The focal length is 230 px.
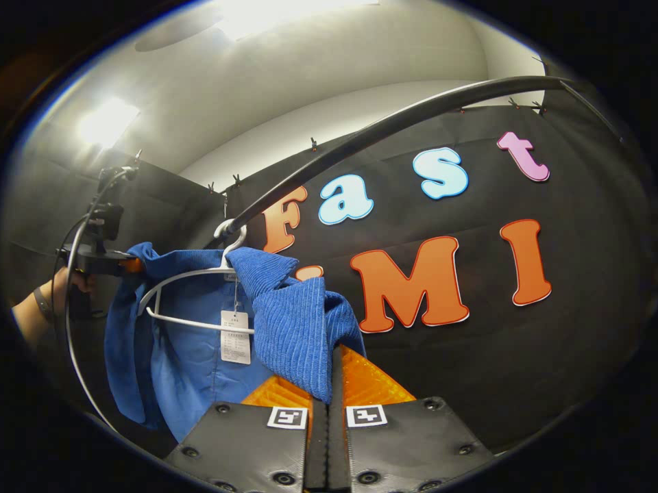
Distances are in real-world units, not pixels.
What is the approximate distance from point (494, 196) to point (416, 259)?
390mm

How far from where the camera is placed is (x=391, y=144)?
872mm

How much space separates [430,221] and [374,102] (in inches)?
52.82

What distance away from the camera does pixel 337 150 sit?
18.0 centimetres

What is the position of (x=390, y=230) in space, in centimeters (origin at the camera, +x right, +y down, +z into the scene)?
(21.9, -6.6, 76.0)

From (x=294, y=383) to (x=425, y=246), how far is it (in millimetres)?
684

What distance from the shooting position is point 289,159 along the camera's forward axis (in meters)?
1.187

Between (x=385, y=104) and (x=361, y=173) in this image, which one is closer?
(x=361, y=173)

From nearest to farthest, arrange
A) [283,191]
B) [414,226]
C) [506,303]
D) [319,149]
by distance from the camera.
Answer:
[283,191], [506,303], [414,226], [319,149]

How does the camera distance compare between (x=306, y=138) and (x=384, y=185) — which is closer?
(x=384, y=185)

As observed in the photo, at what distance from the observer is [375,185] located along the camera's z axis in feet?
2.796

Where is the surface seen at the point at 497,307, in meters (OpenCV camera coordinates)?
(0.515, 0.206, 0.496)

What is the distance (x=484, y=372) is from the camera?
44.5 cm

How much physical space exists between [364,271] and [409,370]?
423 mm

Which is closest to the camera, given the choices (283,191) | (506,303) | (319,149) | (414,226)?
(283,191)

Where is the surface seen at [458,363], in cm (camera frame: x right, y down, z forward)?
(40.6, 40.7, 50.3)

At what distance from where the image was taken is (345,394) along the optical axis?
0.077 m

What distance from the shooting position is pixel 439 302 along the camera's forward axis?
0.600 m

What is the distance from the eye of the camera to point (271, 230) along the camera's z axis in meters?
1.073

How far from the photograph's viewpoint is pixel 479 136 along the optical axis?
653mm

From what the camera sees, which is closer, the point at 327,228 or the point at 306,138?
the point at 327,228

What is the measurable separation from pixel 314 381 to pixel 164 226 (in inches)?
47.29

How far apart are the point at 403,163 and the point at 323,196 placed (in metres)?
0.392
